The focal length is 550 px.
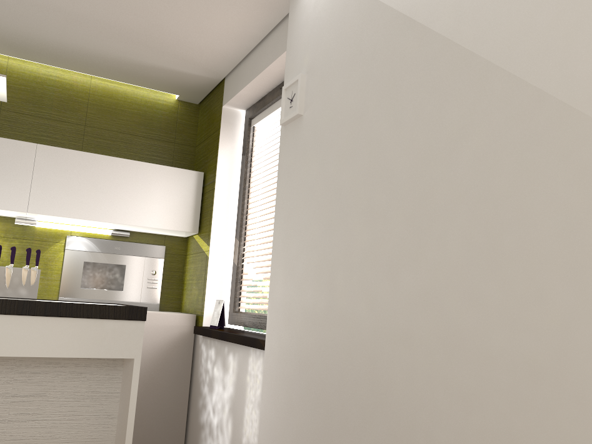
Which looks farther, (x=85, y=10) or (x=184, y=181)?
(x=184, y=181)

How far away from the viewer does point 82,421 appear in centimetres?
220

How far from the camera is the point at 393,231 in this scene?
1.65 meters

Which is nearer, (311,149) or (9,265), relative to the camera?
(311,149)

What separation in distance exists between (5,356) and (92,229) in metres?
1.77

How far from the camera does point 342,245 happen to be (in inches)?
74.8

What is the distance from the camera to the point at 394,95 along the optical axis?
5.69 ft

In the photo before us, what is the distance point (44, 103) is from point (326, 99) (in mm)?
2456

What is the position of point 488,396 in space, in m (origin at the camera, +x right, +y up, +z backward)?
(0.44, -0.39, -1.25)

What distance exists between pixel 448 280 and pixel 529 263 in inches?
10.1

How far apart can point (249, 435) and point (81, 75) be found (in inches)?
107

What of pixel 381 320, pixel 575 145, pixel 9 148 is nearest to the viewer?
pixel 575 145

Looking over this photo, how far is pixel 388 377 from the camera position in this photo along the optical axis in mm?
1582

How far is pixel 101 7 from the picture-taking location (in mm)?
2938

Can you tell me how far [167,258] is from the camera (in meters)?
4.03

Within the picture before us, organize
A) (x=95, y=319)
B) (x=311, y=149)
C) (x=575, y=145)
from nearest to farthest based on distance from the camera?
(x=575, y=145) → (x=95, y=319) → (x=311, y=149)

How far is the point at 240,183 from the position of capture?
3696 millimetres

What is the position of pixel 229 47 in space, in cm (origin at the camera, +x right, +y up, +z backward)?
(-39, 104, -328)

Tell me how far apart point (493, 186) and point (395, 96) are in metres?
0.54

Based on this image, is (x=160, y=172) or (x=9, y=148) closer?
(x=9, y=148)

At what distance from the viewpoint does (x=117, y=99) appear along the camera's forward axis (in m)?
4.00

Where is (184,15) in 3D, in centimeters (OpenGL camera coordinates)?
(-60, 110, -296)

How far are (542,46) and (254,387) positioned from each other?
2.03m
